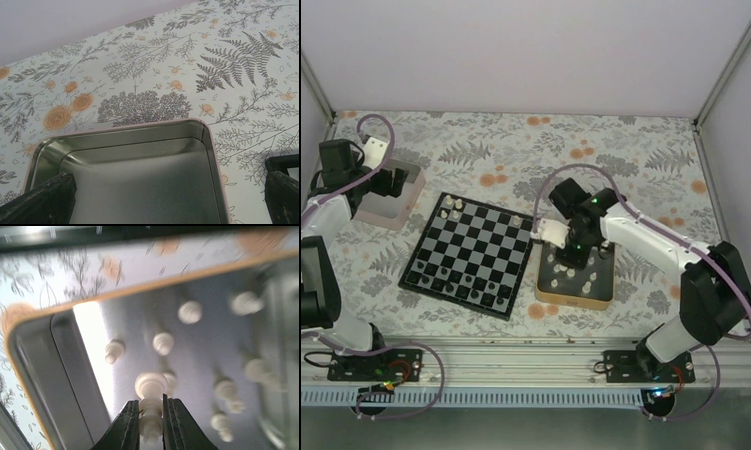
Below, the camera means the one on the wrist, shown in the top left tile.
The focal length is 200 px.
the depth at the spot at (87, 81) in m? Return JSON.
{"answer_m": 0.326}

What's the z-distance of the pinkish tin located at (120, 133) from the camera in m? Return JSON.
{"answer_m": 0.212}

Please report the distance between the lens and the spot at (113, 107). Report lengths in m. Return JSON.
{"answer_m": 0.293}

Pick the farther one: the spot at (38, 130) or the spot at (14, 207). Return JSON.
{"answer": "spot at (38, 130)"}

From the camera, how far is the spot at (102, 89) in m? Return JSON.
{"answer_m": 0.312}

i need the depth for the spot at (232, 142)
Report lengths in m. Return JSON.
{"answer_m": 0.238}

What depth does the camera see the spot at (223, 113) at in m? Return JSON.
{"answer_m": 0.259}

